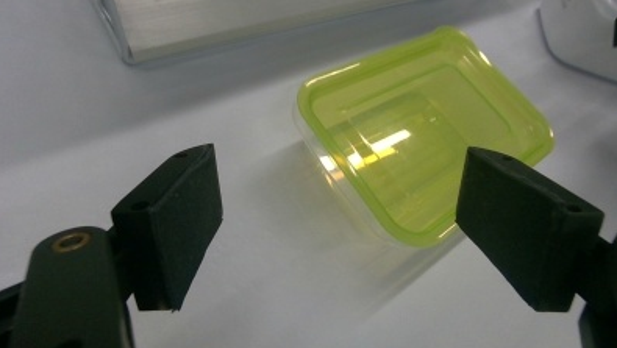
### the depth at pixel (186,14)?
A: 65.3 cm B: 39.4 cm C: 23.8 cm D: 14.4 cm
C

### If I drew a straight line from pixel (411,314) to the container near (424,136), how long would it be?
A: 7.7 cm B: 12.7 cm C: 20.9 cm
B

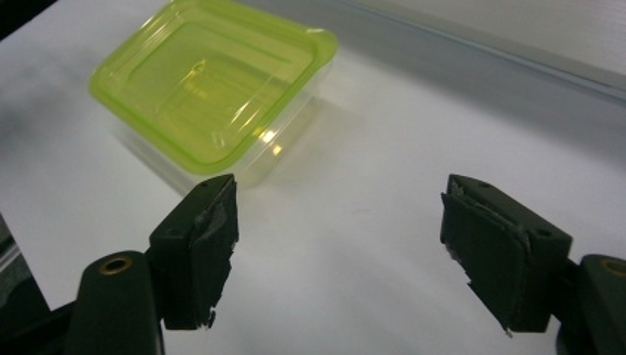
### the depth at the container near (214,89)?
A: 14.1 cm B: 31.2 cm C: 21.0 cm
C

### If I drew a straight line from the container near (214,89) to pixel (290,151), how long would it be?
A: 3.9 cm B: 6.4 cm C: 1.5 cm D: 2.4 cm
B

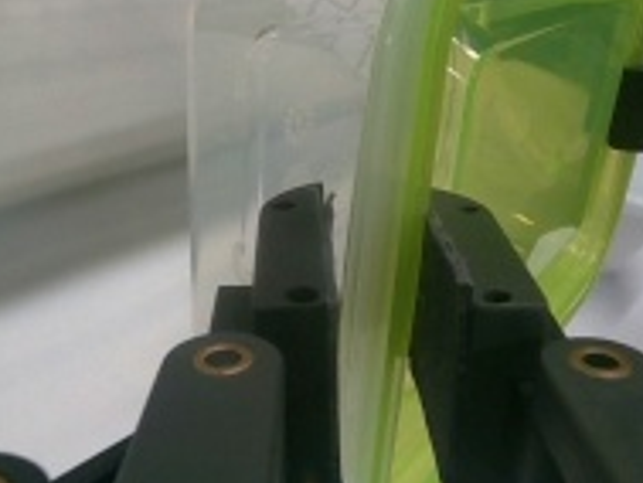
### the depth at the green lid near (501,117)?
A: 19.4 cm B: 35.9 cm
A

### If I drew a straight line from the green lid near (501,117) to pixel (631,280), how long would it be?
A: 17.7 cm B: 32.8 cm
B

